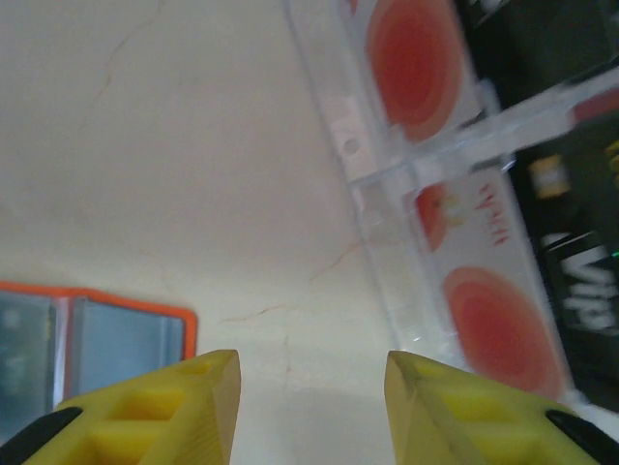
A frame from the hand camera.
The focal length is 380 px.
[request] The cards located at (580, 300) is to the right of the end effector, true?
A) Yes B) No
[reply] A
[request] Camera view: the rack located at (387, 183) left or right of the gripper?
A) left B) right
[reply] B
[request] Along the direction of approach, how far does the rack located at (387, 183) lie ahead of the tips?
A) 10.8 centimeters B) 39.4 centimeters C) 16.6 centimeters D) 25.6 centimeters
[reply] A
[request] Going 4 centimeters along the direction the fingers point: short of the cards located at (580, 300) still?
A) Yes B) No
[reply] B
